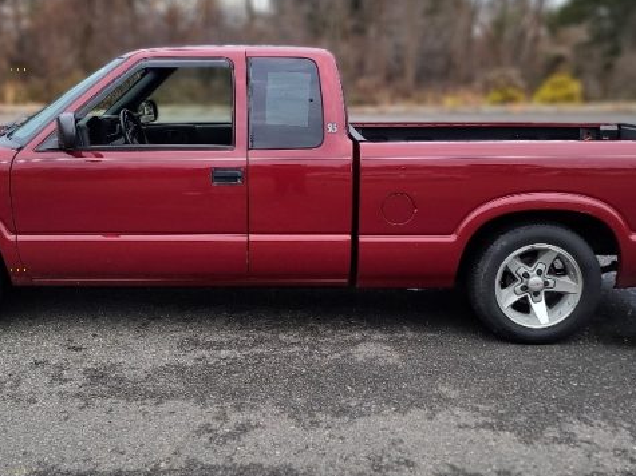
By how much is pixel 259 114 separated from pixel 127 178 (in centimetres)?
90

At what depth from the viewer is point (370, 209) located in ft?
13.3

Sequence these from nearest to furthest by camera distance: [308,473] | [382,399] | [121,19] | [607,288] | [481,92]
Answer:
[308,473] < [382,399] < [607,288] < [121,19] < [481,92]

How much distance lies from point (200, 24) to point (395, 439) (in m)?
11.6

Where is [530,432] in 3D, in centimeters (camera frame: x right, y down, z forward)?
(101, 92, 325)

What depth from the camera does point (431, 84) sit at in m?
16.1

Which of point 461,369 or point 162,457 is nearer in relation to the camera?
point 162,457

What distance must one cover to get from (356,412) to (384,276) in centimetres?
109

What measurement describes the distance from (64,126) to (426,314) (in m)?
2.75

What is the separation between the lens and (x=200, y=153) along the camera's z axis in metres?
3.98

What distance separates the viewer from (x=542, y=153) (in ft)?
13.5

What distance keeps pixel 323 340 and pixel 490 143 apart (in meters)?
1.62

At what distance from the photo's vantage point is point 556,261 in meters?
4.37

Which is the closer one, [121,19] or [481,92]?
[121,19]

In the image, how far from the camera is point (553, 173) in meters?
4.11

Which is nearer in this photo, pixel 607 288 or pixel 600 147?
pixel 600 147

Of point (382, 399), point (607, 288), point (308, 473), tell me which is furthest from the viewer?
point (607, 288)

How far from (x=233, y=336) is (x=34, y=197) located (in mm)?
1510

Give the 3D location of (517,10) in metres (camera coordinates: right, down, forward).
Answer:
(6.28, -7.23, 20.80)

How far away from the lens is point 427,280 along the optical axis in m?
4.28

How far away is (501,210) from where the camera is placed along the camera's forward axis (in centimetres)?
412

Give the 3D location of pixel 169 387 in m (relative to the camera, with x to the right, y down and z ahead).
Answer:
(-0.81, 0.80, 3.55)

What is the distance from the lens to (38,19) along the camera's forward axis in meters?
9.21
